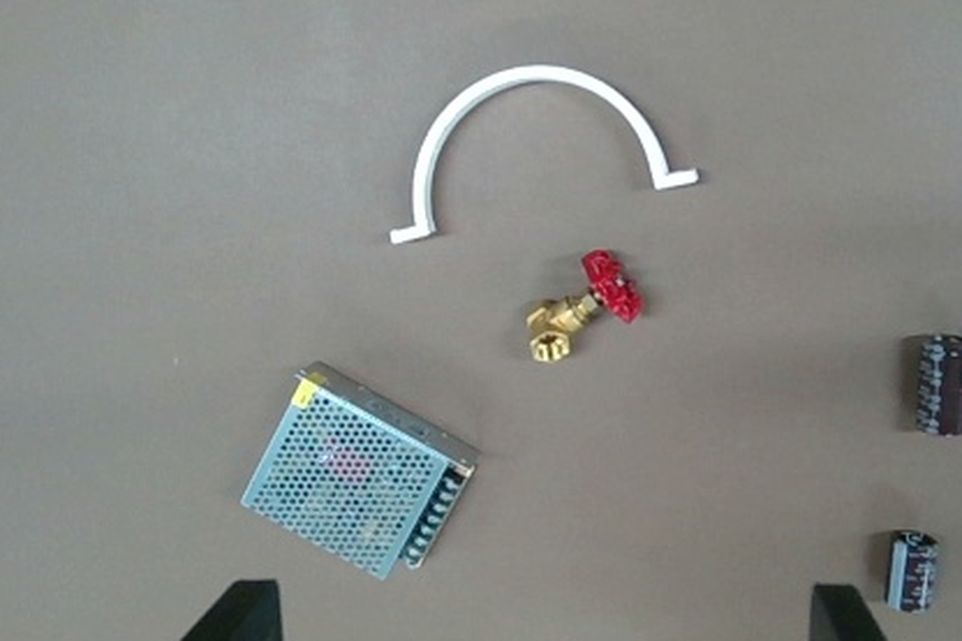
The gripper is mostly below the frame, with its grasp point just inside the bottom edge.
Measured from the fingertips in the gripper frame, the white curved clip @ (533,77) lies 3.4 cm left, 16.3 cm up and 41.6 cm forward.
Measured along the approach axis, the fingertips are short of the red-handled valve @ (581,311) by 40.9 cm.
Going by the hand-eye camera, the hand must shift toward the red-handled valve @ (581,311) up.
